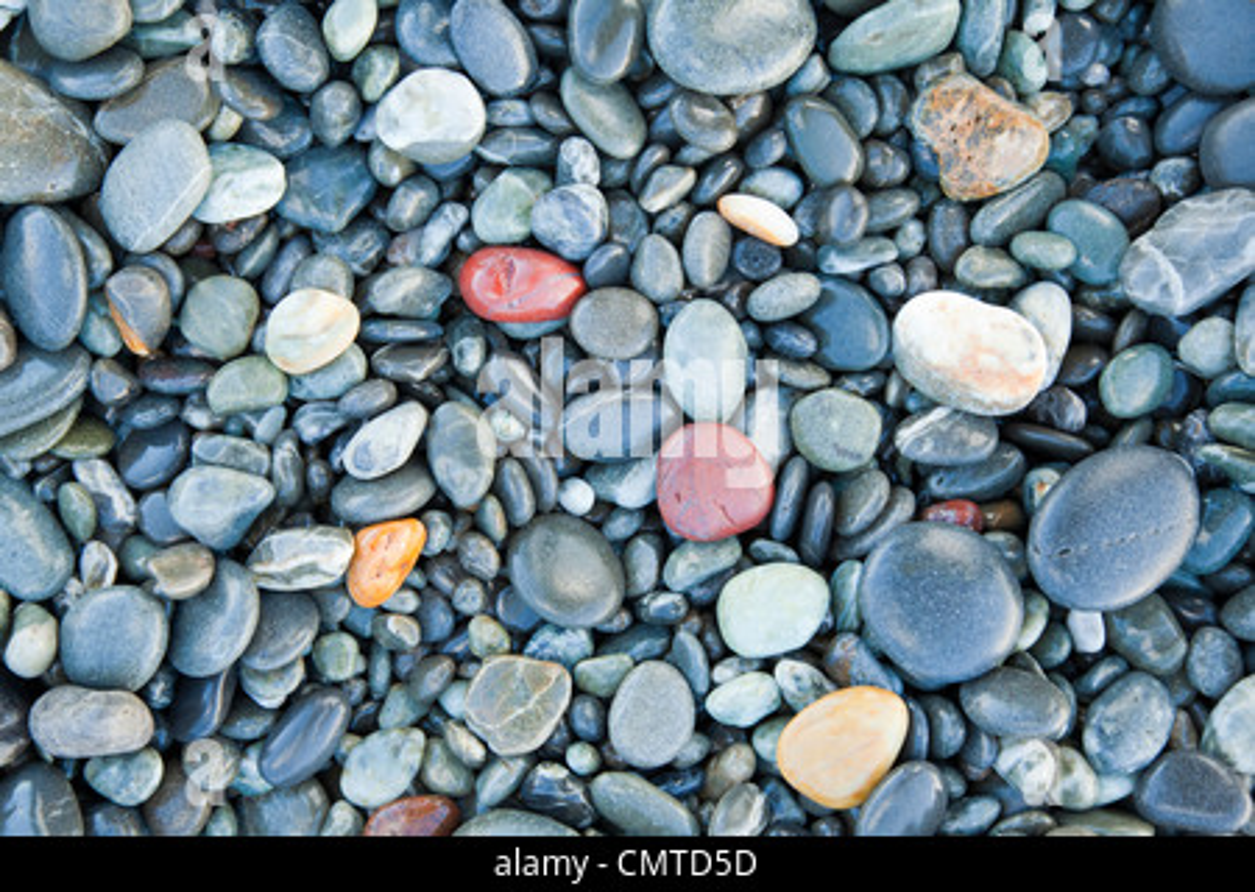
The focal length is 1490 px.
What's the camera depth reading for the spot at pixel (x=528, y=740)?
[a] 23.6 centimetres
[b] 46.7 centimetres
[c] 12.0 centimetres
[b]
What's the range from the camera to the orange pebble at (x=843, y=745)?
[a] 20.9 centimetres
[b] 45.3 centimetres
[b]
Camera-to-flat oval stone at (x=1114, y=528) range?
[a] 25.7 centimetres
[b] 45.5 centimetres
[b]
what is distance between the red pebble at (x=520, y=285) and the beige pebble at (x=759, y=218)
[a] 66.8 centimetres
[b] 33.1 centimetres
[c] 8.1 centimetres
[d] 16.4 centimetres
[c]
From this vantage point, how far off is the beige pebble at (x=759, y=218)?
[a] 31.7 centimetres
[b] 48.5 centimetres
[b]
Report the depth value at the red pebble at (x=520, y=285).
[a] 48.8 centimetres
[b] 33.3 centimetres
[a]
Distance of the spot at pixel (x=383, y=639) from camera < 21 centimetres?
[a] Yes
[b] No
[b]
